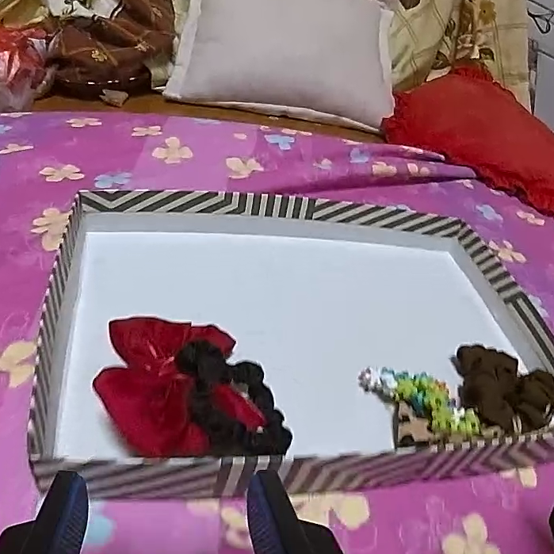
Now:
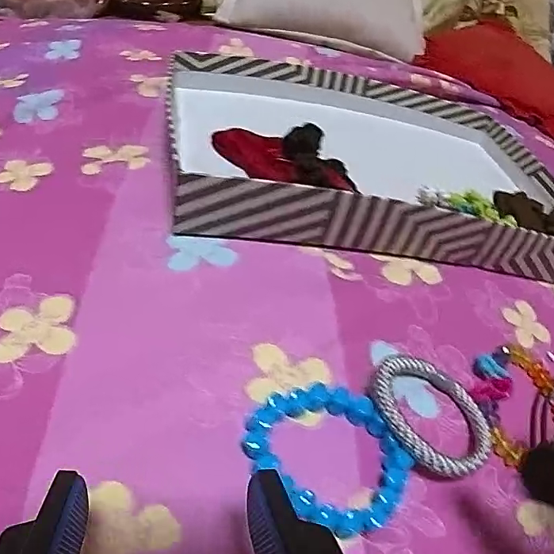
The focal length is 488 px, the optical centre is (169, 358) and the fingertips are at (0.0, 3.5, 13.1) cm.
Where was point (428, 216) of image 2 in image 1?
[350, 463]
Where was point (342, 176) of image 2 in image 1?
[256, 395]
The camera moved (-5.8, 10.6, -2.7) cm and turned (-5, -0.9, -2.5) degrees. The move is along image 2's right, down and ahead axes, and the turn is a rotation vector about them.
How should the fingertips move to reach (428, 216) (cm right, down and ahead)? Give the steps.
In image 1: (350, 463)
Lens distortion: too large to triangulate
Depth by eye ≈ 22.5 cm
Right of the camera ≈ 13.7 cm
Down from the camera ≈ -7.5 cm
Offset = (right, down, depth) - fingertips = (13.7, -7.5, 22.5) - (0.0, 3.5, 13.1) = (13.7, -11.0, 9.4) cm
Would the fingertips close on that exact spot? no
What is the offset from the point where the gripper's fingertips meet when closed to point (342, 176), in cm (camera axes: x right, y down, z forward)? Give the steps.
In image 1: (256, 395)
Lens distortion: too large to triangulate
Depth by eye ≈ 27.1 cm
Right of the camera ≈ 10.6 cm
Down from the camera ≈ -11.2 cm
Offset = (right, down, depth) - fingertips = (10.6, -11.2, 27.1) - (0.0, 3.5, 13.1) = (10.6, -14.7, 14.0) cm
Would the fingertips close on that exact spot? no
